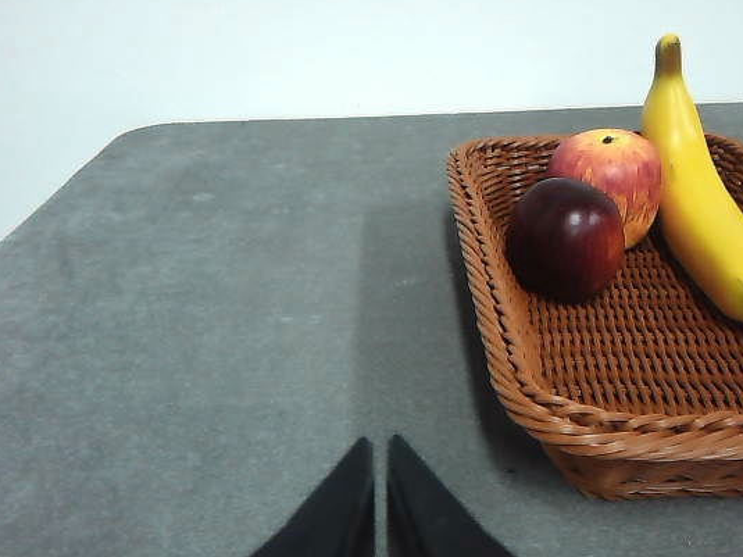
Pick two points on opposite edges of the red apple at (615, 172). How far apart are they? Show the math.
True span: about 6.6 cm
Opposite edges: (576, 134), (656, 212)
Apparent span = sqrt((656 - 576)^2 + (212 - 134)^2) = 112 px
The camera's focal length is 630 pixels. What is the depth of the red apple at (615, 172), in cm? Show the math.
Distance from the camera = focal length * true span / apparent span = 630 * 6.6 / 112 = 37.1 cm
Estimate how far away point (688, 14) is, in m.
0.661
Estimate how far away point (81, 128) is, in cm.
72.1
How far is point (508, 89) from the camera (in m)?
0.701
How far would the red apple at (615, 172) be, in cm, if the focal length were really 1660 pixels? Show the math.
Distance from the camera = focal length * true span / apparent span = 1660 * 6.6 / 112 = 97.8 cm
